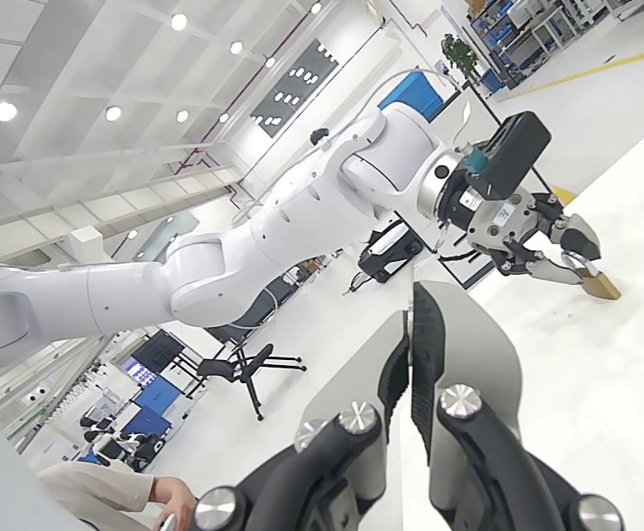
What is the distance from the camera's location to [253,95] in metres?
6.551

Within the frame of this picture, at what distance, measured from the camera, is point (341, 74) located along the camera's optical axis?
6.359 metres

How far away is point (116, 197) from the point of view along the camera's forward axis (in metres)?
6.299

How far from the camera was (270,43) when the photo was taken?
6.423 metres

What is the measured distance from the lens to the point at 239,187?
21.967 feet

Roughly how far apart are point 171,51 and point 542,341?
5.853 meters

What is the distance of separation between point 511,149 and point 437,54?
6789mm

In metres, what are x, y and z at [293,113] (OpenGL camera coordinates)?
(-0.396, 2.364, -6.536)

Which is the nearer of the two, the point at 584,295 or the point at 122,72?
the point at 584,295

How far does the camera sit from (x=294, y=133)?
650.8 centimetres

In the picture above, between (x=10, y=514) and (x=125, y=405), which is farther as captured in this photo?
(x=125, y=405)

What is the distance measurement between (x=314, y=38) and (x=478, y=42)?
2.469m

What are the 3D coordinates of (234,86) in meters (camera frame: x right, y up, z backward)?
(-1.290, 2.740, -6.559)

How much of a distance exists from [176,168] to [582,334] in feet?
23.328

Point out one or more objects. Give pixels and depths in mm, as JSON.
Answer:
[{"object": "padlock", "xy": [604, 286], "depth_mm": 328}]

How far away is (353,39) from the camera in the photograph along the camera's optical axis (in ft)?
20.709

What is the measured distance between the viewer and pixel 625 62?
126.20 inches

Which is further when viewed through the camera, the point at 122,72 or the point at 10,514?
the point at 122,72
